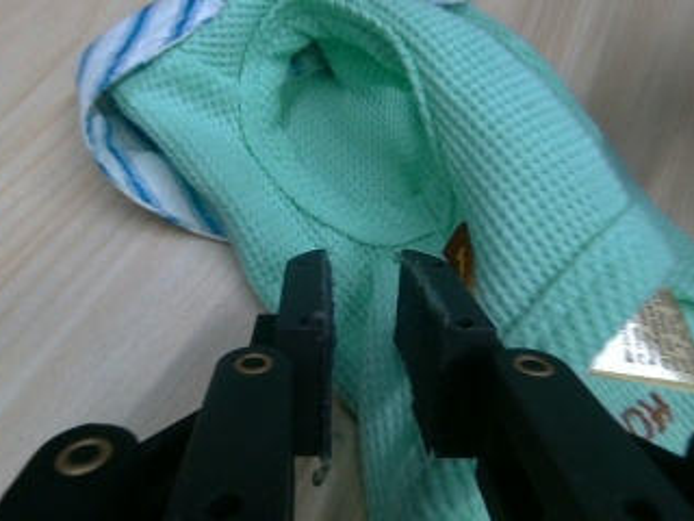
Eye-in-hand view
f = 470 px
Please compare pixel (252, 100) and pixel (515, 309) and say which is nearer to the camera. pixel (515, 309)
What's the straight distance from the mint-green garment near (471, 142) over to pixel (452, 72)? roughly 1.7 cm
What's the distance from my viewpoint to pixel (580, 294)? roughly 9.6 cm
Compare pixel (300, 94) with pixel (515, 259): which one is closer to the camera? pixel (515, 259)
